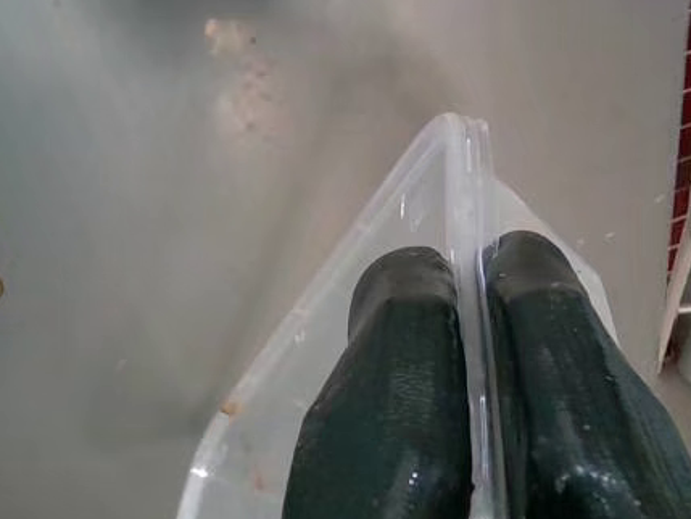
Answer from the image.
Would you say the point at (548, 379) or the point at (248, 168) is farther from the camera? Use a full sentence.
Given the point at (548, 379) and the point at (248, 168), the farther one from the lens is the point at (248, 168).
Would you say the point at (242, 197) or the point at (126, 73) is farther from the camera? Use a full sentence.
Given the point at (242, 197) and the point at (126, 73), the farther one from the lens is the point at (242, 197).
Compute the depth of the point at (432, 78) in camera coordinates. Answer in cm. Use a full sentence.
The range from the camera to the point at (432, 78) is 19.6cm.
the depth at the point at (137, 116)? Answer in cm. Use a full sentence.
Seen from the camera, the point at (137, 116) lies at a depth of 18.6cm.
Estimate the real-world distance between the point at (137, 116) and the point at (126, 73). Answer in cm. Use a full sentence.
As the crow flies, the point at (137, 116) to the point at (126, 73) is 1.3cm.
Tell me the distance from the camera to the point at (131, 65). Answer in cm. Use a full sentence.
The camera sees the point at (131, 65) at a depth of 17.7cm.
